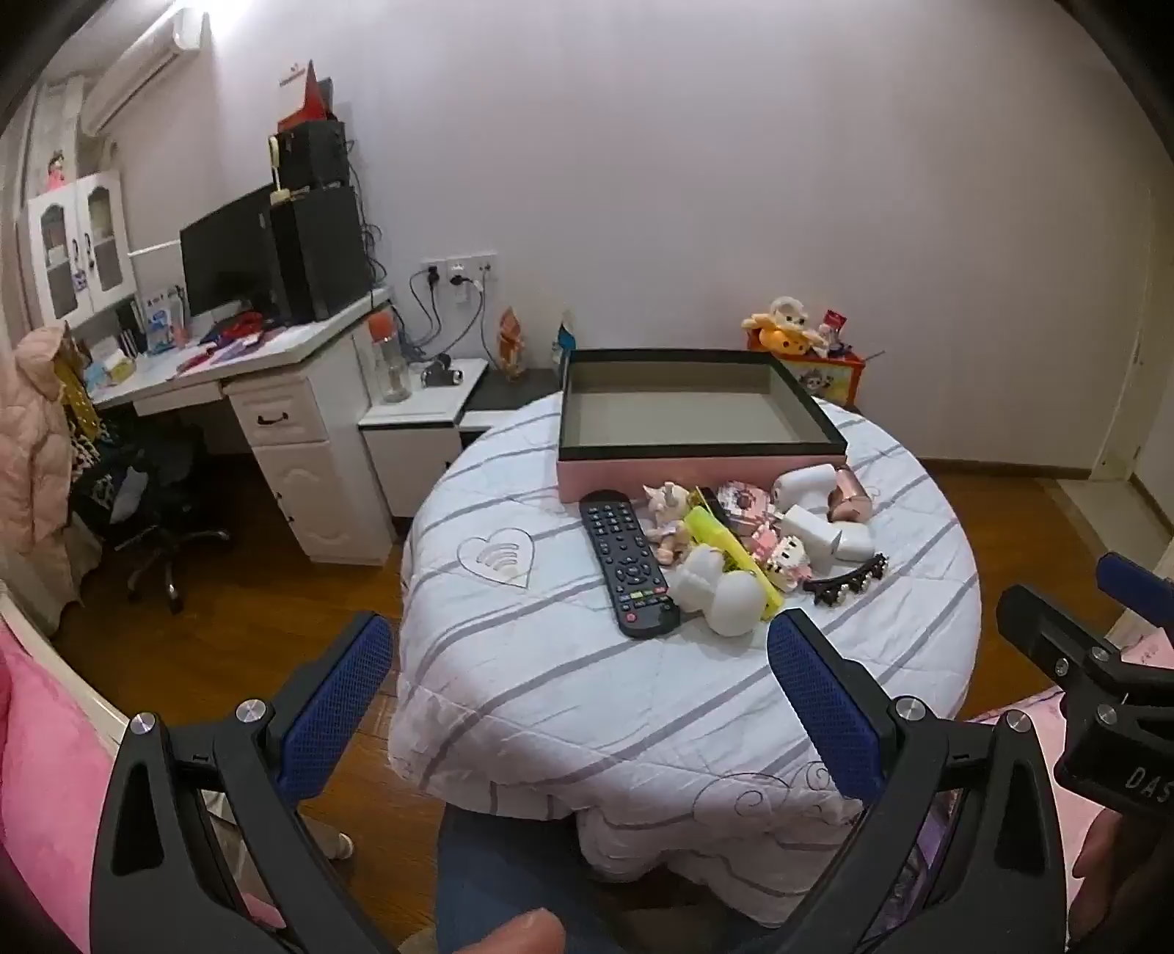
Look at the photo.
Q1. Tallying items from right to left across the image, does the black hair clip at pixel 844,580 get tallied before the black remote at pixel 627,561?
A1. yes

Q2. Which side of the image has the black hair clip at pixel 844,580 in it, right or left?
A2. right

